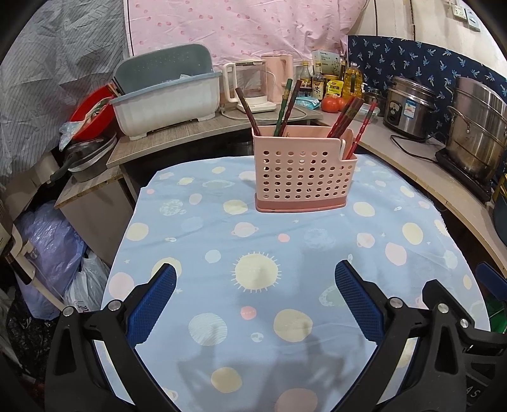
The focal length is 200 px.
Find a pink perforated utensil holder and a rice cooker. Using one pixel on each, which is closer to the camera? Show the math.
Pink perforated utensil holder: at (303, 171), depth: about 31.0 cm
Rice cooker: at (409, 111), depth: about 54.3 cm
Comparison: 31.0 < 54.3
Closer to the camera: pink perforated utensil holder
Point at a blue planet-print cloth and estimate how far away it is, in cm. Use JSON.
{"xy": [269, 263], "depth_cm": 27.8}
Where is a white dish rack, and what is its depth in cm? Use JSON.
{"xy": [168, 101], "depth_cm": 53.5}
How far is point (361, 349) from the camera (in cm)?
16.4
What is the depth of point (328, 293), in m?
0.233
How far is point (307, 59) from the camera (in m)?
0.904
